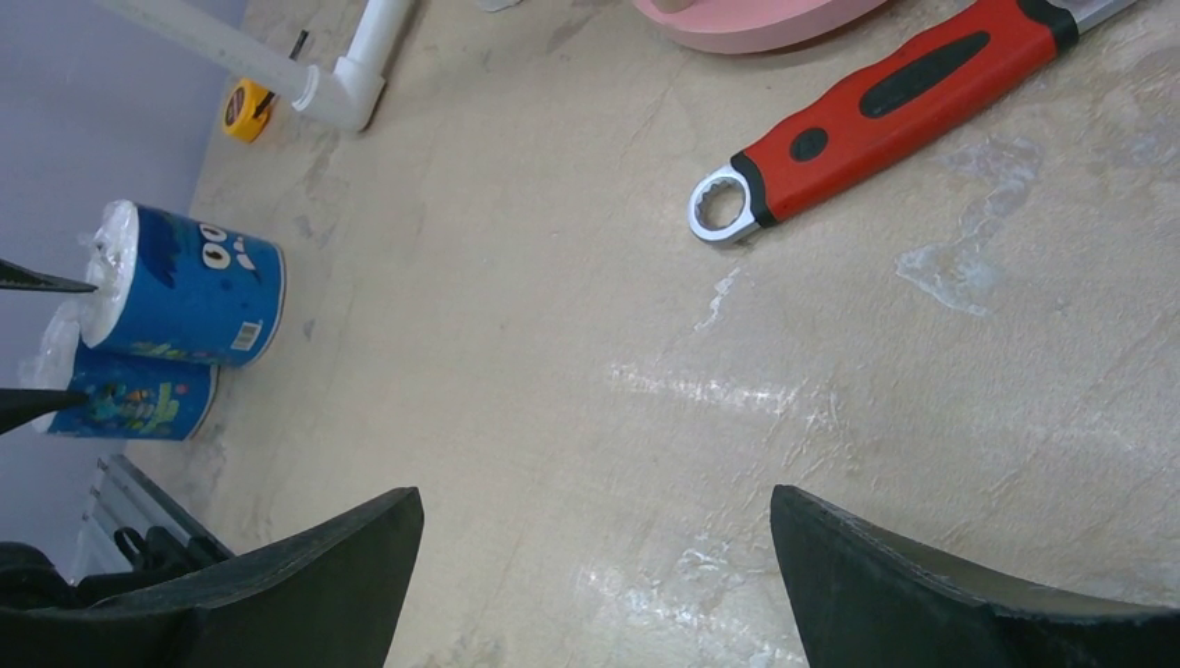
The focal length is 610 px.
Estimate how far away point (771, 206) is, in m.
0.226
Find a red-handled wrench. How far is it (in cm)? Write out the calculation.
Position in the image: (916, 93)
Edges: (881, 61), (929, 142)
Size in pixels = √((929 − 881)² + (142 − 61)²) = 94 px
Actual size ≈ 3.3 cm
Distance from the camera = focal length × actual size ÷ size in pixels = 610 × 3.3 ÷ 94 = 21.4 cm
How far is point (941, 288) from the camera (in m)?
0.197
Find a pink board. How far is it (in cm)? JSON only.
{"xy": [722, 27], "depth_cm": 23.6}
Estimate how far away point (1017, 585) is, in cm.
7.9
